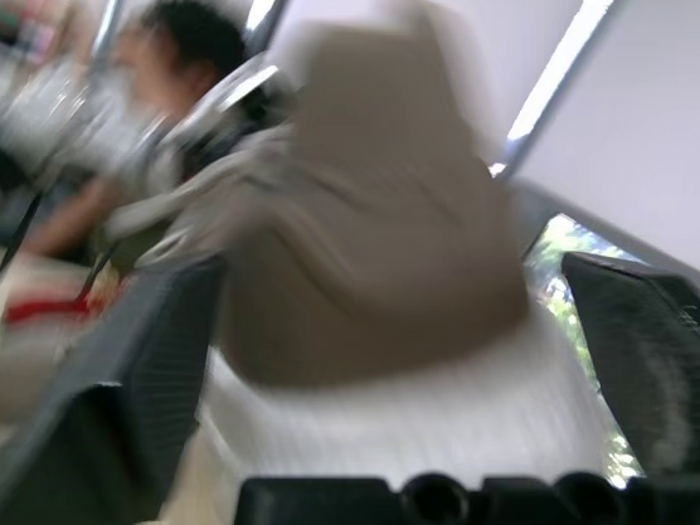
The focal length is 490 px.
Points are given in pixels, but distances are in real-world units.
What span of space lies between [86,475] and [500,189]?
10.4 centimetres

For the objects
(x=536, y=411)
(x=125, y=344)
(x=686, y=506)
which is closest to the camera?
(x=686, y=506)

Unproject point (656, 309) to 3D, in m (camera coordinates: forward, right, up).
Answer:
(0.075, 0.048, -0.007)

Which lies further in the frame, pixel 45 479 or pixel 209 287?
pixel 209 287

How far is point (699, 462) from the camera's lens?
64 millimetres

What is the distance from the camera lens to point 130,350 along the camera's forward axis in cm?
6.7

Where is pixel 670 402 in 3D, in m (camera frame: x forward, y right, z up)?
(0.069, 0.046, -0.020)

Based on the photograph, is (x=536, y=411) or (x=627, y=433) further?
(x=536, y=411)

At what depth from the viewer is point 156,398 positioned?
73mm

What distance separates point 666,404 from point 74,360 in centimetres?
8.3

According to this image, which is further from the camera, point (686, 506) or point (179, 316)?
point (179, 316)

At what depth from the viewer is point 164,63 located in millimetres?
811

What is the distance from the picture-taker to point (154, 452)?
0.073m

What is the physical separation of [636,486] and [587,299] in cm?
4.8

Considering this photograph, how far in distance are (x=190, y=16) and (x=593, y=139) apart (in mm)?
808

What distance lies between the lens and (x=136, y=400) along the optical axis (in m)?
0.068

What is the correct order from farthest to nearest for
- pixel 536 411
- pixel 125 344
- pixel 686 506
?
pixel 536 411 → pixel 125 344 → pixel 686 506

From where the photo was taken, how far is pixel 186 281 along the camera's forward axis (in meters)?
0.081

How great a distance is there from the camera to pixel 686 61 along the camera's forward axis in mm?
889

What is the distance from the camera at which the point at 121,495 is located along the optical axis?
0.234ft

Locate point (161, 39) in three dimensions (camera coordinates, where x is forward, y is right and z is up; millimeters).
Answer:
(826, -318, 376)

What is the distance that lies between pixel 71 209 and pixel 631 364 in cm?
76.3
